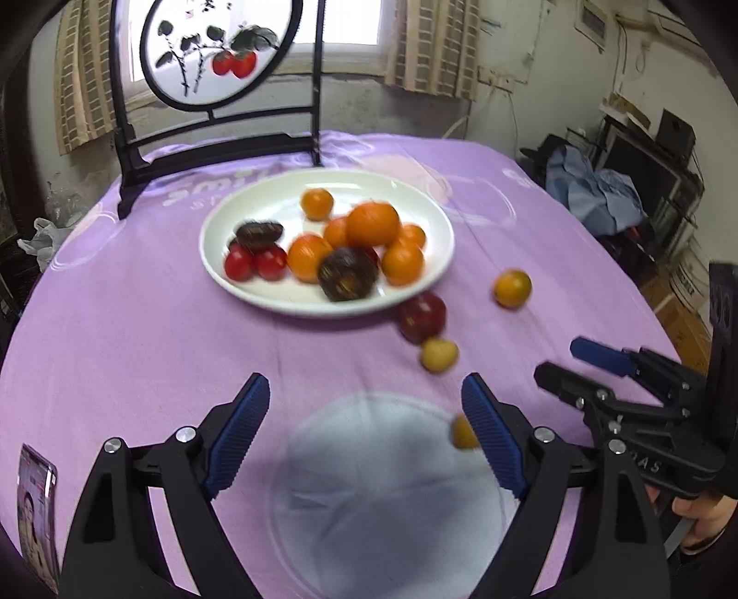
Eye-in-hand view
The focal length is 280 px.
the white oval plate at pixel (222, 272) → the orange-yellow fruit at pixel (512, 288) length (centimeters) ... 26.0
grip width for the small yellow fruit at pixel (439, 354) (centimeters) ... 2.9
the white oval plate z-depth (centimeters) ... 22.0
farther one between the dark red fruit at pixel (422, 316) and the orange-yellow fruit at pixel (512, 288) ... orange-yellow fruit
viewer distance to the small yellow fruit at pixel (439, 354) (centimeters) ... 19.4
